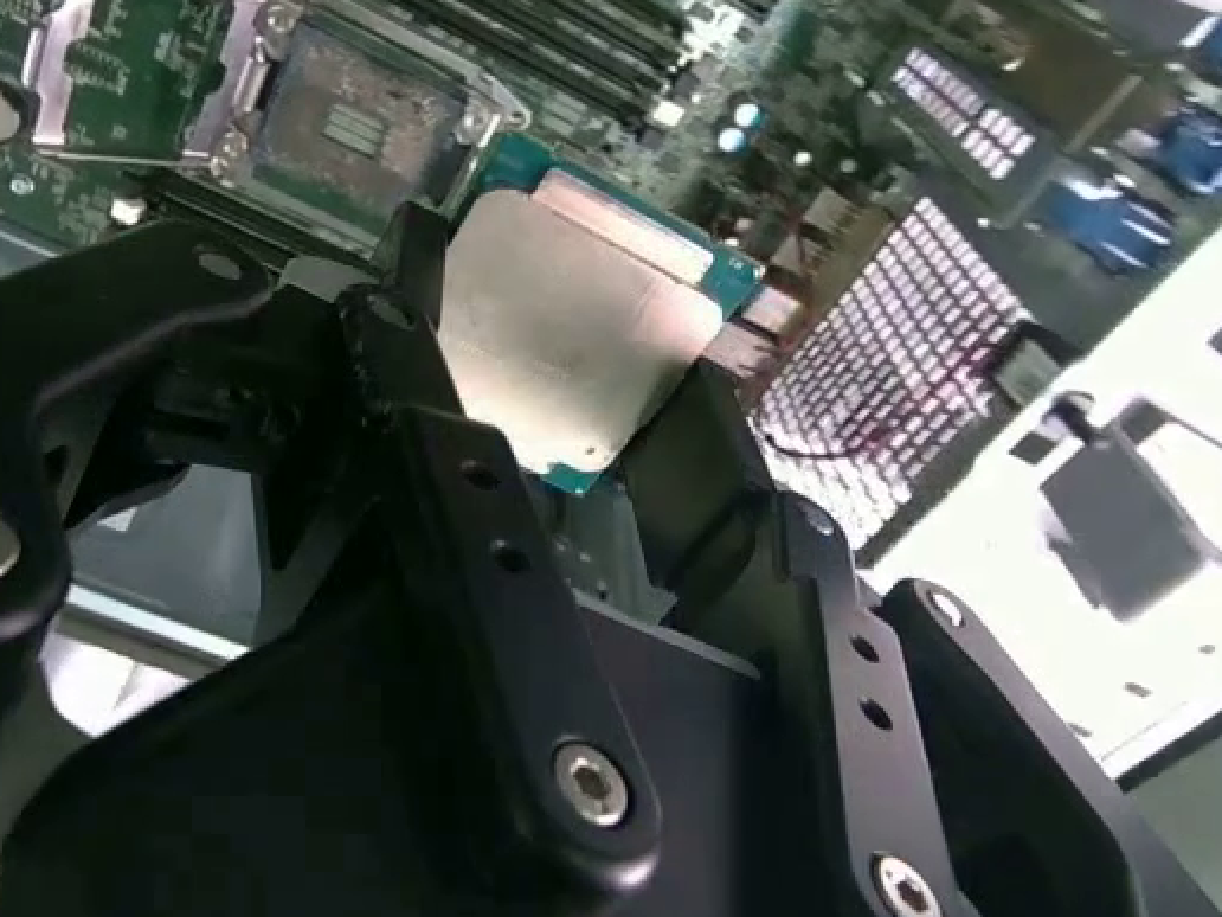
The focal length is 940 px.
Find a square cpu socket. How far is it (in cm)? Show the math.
Position in the image: (356, 129)
Edge pixels: (268, 93), (457, 169)
Size in the image = √((457 − 268)² + (169 − 93)²) = 204 px
Real size ≈ 6.7 cm
Distance = focal length × real size / size in the image = 940 × 6.7 / 204 = 30.9 cm
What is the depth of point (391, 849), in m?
0.062
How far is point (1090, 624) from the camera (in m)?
0.462
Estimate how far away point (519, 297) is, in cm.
14.2
